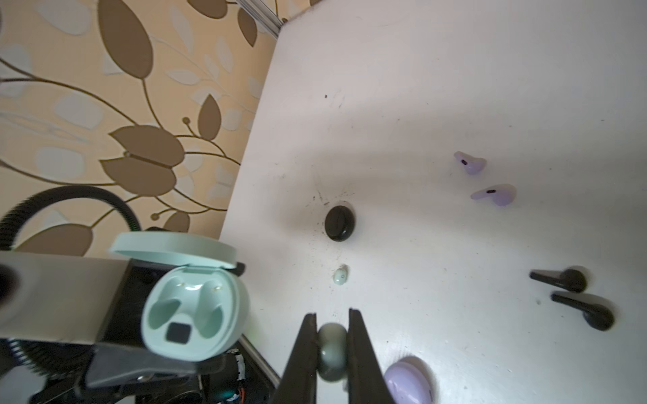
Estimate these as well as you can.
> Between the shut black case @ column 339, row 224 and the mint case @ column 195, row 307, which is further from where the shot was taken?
The shut black case.
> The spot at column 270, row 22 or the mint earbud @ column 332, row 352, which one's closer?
The mint earbud @ column 332, row 352.
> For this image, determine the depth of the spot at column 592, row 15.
8.3 inches.
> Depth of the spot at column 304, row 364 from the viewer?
2.6 inches.
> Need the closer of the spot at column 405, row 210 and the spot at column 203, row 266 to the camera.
The spot at column 203, row 266.
